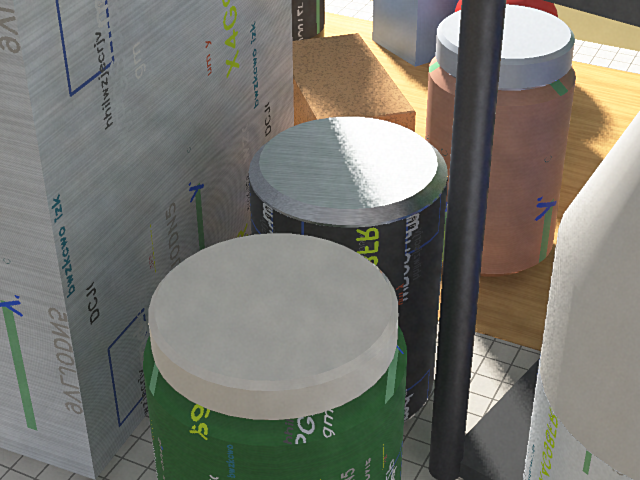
Operator: When you look at this picture and think about how far things are from the camera, which would you say is nearer, pixel <291, 156> or the jar at <276, 364>?
Robot: jar at <276, 364>
Operator: What's the z-distance of pixel <307, 109> from the camera? Answer in centimetres. Just the number.
Robot: 61.6
Operator: Are the camera and pixel <251, 399> separated by more than 40 cm? (yes/no)
Robot: no
Operator: Estimate the camera's range to pixel <410, 230>. Answer in centimetres. Just the number.
Robot: 40.1
Operator: How much distance separates the camera from pixel <190, 342>? Answer in centimetres. Just the number.
Robot: 32.9
